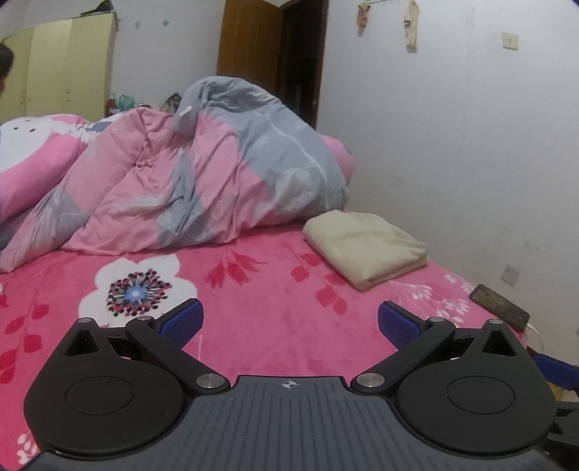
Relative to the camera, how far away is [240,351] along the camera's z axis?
0.361 meters

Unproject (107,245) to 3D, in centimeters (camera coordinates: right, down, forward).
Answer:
(-42.0, 2.0, 51.1)

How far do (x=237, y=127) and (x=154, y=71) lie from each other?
75.03 inches

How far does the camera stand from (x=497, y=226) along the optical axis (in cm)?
96.4

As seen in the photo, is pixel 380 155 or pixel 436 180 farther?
pixel 380 155

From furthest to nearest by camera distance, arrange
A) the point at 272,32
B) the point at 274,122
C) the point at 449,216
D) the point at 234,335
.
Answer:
the point at 272,32 > the point at 449,216 > the point at 274,122 > the point at 234,335

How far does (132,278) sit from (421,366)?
533 millimetres

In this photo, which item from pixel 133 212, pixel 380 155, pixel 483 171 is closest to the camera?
pixel 133 212

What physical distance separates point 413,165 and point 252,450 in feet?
4.953

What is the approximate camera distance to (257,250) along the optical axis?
0.613 m

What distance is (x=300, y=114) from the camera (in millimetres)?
2190

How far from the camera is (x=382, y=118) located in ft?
4.670

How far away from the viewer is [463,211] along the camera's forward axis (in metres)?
1.111

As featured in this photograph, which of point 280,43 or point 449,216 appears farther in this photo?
point 280,43

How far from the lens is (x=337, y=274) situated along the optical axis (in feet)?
1.845

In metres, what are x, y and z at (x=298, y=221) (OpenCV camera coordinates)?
(0.022, -0.043, 0.747)

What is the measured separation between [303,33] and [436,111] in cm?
160.2

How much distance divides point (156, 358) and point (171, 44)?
2637 mm

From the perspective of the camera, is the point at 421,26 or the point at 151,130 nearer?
the point at 151,130

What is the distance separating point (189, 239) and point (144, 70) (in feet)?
7.115

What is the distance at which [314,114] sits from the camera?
192.2cm

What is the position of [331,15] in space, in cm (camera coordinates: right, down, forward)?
(31.4, -170.5, 152.9)

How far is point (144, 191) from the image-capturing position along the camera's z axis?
23.26 inches
